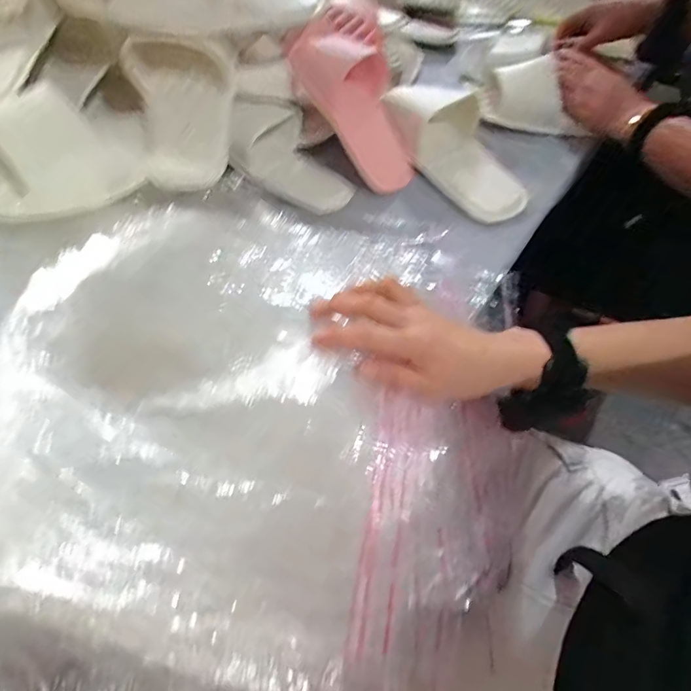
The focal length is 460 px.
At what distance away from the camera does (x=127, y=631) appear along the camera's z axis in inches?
9.75

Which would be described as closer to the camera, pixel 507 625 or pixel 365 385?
pixel 365 385

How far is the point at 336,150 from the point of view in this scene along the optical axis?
22.07 inches

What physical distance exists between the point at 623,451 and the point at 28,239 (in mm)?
1163

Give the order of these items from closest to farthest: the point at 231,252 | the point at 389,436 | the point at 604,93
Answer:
the point at 389,436 < the point at 231,252 < the point at 604,93

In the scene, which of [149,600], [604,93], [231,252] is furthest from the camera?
[604,93]

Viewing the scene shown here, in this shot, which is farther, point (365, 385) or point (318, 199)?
point (318, 199)

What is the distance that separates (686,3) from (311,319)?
808 millimetres

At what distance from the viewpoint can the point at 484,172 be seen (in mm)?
550

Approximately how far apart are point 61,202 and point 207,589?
13.30 inches

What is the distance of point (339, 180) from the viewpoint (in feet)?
1.818

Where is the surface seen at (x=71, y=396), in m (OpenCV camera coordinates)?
(-0.188, 0.035, 0.313)

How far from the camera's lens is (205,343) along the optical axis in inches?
14.48

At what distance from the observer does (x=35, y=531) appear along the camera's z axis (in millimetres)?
255

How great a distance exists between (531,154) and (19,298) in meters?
0.598

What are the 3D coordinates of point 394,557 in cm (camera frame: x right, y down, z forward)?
(3.4, 14.6, 31.5)

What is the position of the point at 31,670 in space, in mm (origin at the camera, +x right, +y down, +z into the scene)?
(-163, 169, 237)

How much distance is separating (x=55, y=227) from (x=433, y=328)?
33.0 cm

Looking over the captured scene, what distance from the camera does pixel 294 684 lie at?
0.256 meters

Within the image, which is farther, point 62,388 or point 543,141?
point 543,141

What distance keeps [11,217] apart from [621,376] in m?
0.520

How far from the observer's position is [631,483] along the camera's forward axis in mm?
490

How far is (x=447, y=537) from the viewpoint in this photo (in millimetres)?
336
